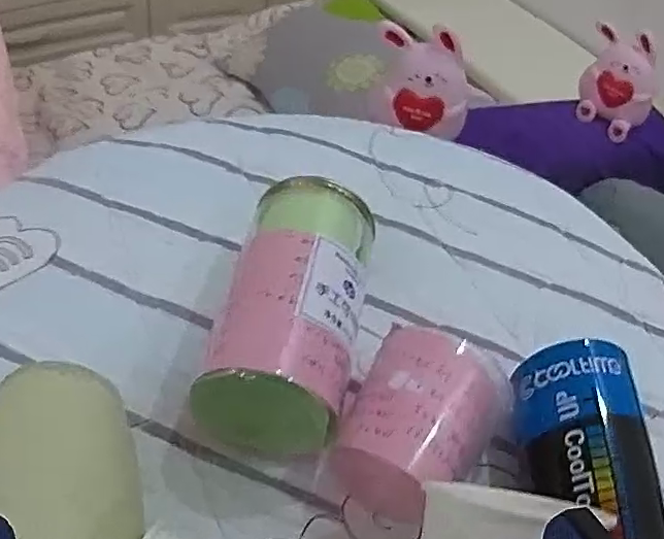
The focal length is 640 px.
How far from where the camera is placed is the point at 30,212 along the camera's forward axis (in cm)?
38.2

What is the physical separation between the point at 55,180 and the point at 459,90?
474 mm

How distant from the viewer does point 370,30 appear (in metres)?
1.284

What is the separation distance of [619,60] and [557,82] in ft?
1.252

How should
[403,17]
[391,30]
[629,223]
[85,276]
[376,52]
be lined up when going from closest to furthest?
[85,276]
[391,30]
[629,223]
[376,52]
[403,17]

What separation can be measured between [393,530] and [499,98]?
39.94 inches

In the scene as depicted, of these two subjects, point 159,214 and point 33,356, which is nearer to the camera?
point 33,356

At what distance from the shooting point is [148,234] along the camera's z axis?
38.2 cm

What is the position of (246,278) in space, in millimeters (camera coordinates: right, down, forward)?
(-39, 4, 289)

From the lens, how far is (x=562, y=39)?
4.598 ft

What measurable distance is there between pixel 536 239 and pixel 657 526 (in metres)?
0.239

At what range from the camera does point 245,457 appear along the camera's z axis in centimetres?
28.7

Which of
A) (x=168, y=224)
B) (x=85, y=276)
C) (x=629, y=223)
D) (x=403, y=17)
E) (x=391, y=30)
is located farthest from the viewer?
(x=403, y=17)

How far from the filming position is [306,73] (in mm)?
1232

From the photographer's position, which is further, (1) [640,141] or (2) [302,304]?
(1) [640,141]

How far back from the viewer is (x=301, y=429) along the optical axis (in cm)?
26.7

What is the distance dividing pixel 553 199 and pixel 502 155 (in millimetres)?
332

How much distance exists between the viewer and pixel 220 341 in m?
0.266

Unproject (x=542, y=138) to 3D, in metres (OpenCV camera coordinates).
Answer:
(0.283, -0.178, 0.809)

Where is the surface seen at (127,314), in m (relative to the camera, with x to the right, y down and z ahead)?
(-0.112, 0.024, 0.335)

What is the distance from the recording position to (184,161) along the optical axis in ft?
1.432

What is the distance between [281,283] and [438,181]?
0.215 metres

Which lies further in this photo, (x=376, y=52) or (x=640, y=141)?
(x=376, y=52)
